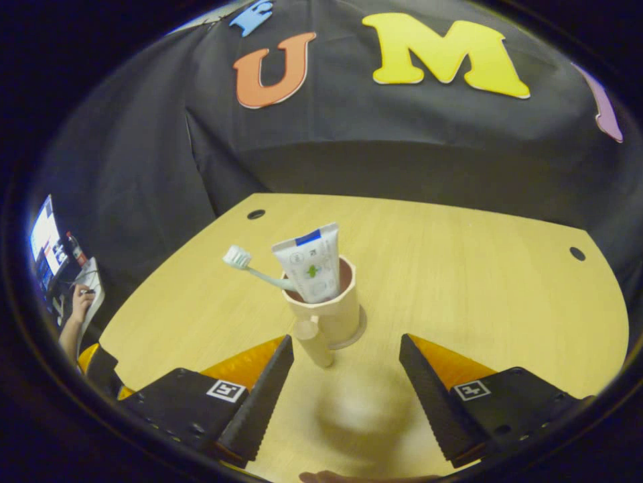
The distance of the beige cup at x=331, y=310 from the wooden desktop at x=487, y=302 is about 25cm.
From point x=522, y=183 to the round coaster at x=358, y=336 it is 52cm.
Point x=217, y=360 has a depth from the camera of 25cm.
The camera is separated from the beige cup at x=331, y=310 by 20cm.
Seen from the camera, point x=187, y=199 lies at a depth of 75cm.
Between the round coaster at x=358, y=336 and point x=502, y=233, the nearer to the camera turns out to be the round coaster at x=358, y=336.
